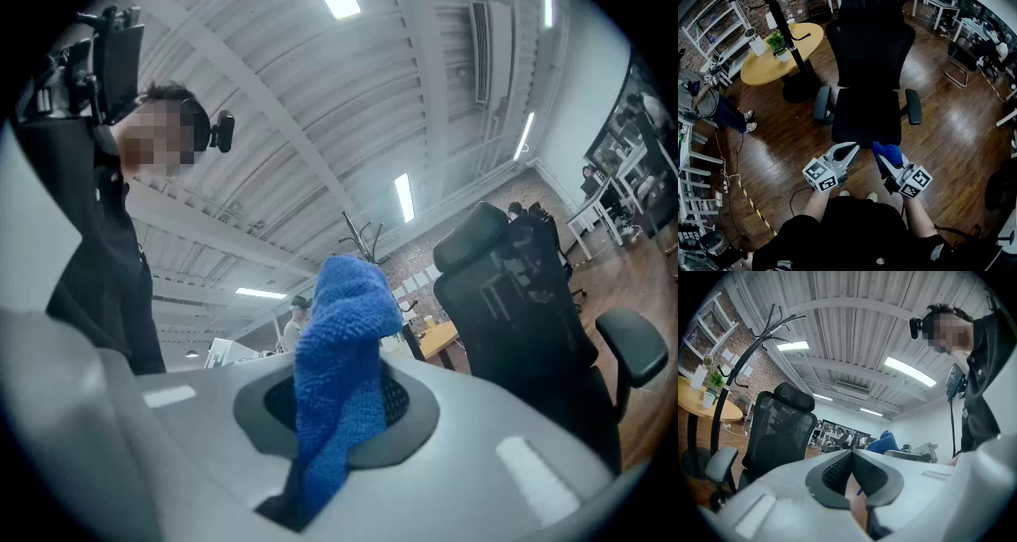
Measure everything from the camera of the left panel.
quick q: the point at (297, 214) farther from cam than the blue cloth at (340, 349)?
yes
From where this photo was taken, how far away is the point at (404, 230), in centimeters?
337.3 cm
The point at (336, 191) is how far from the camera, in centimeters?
205.5 cm
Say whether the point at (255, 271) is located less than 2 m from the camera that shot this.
no
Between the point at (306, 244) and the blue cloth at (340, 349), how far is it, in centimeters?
309.5 cm
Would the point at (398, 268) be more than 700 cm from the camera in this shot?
no
